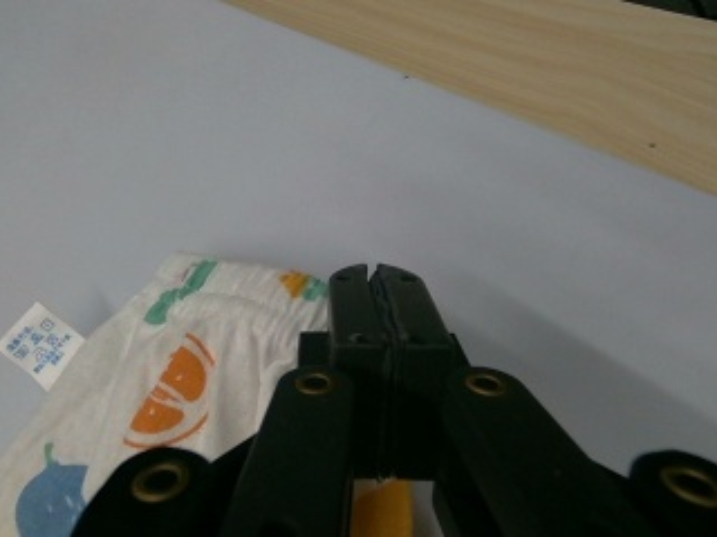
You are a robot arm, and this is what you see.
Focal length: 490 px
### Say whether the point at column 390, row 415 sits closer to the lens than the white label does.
yep

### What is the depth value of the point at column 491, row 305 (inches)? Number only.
6.1

